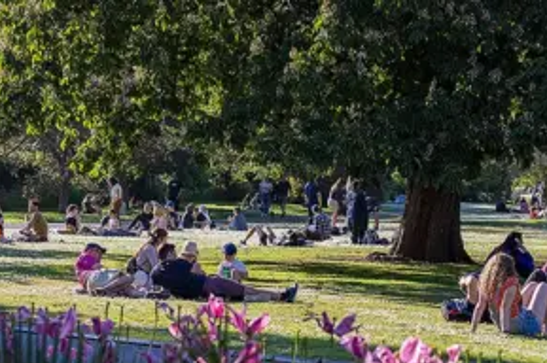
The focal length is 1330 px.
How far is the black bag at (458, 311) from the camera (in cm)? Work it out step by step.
Endpoints: (441, 308), (474, 308)
Real size: about 39.7 cm
Apparent size = 474 - 441 = 33 px
Depth = focal length * real size / apparent size = 1330 * 39.7 / 33 = 1600.0 cm
